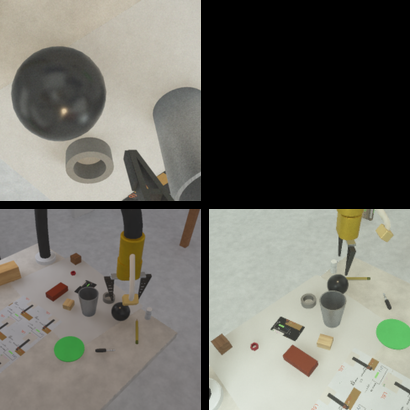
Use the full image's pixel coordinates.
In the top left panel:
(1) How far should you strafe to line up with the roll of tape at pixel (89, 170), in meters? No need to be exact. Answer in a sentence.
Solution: Laterally, the roll of tape at pixel (89, 170) lies away from the gripper tips by 0.04 m to the right.
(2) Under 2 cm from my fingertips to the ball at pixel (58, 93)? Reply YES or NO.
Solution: NO
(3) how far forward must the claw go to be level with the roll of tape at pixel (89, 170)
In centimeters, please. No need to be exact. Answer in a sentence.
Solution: For the fingertips to be even with the roll of tape at pixel (89, 170), the arm must advance 10 cm.
